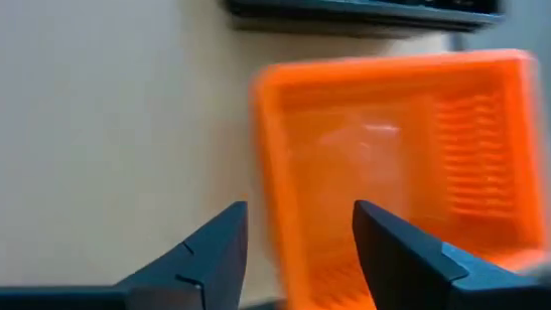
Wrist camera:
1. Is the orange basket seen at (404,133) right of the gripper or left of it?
right
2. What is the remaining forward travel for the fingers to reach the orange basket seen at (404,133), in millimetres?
289 millimetres
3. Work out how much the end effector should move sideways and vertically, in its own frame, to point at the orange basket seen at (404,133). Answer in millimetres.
right by 140 millimetres, down by 46 millimetres
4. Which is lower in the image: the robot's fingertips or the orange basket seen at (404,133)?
the robot's fingertips
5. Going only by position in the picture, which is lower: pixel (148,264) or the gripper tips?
pixel (148,264)
